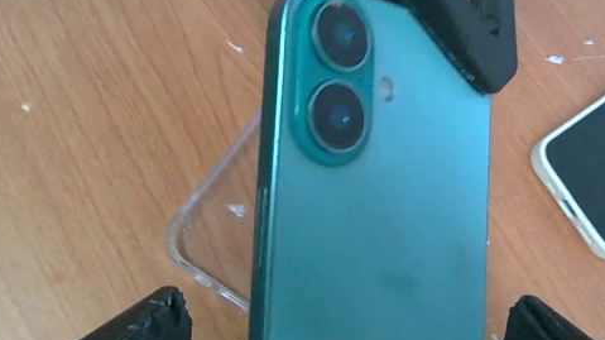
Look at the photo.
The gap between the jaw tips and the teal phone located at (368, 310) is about 2.2 centimeters.
